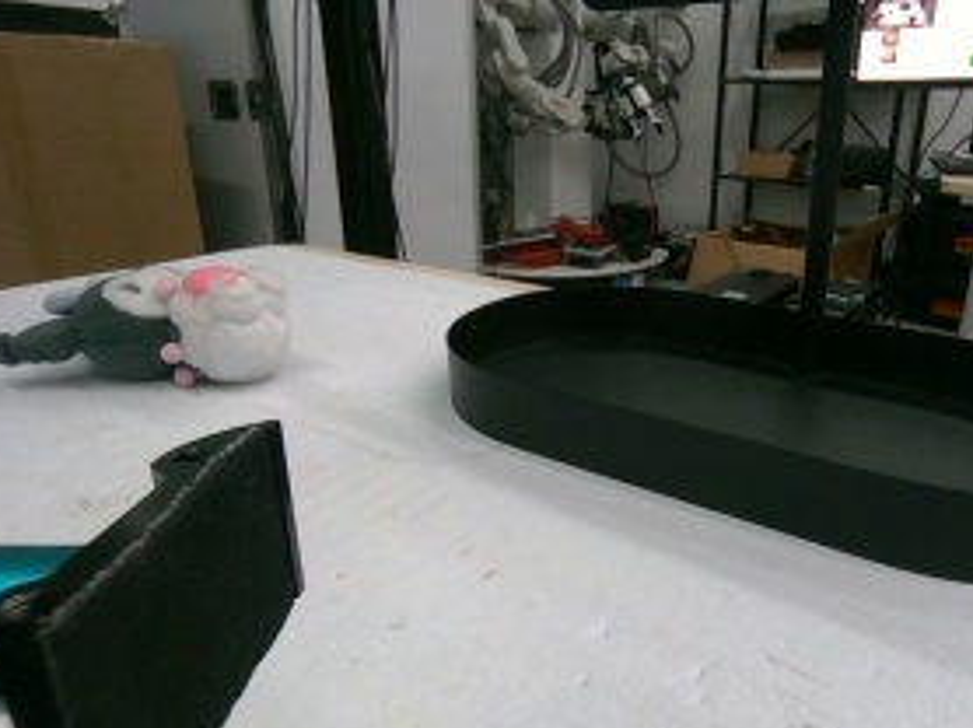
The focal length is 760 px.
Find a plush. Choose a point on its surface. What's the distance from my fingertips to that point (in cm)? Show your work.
Where the fingertips would meet: at (633, 463), depth ≈ 11.2 cm
Plush: at (190, 327), depth ≈ 35.4 cm
Forward = object depth - fingertip depth = 35.4 - 11.2 = 24.2 cm
Right of the fingertips ≈ -18.7 cm
Down from the fingertips ≈ -4.9 cm
Distance = √(forward² + right² + down²) = √(24.2² + (-18.7)² + (-4.9)²) = 31.0 cm
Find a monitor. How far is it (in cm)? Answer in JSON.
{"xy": [932, 43], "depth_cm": 150.2}
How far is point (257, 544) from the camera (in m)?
0.082
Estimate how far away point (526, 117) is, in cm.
300.1
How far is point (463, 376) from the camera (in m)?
0.321
